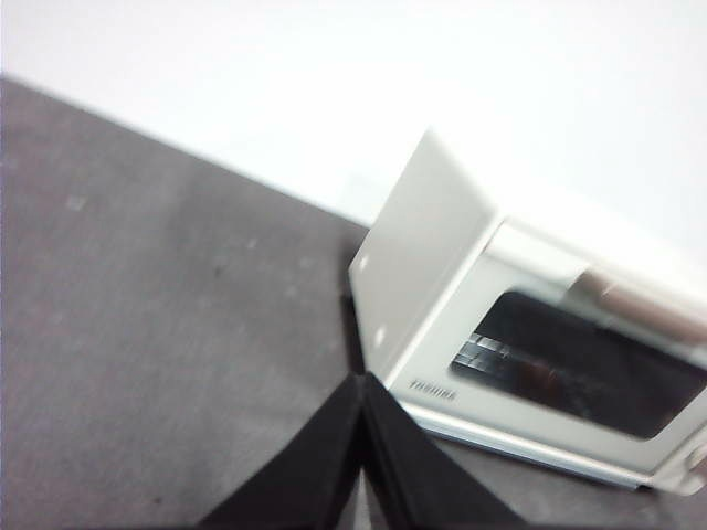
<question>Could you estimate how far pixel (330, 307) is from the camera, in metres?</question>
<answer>0.536 m</answer>
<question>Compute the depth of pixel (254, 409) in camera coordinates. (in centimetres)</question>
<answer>36.5 cm</answer>
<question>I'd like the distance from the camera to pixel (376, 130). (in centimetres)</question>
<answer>71.8 cm</answer>
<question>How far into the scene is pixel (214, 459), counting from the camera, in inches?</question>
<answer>12.4 in</answer>
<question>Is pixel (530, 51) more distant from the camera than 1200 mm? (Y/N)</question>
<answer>N</answer>
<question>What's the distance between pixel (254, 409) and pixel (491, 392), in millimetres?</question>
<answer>185 mm</answer>
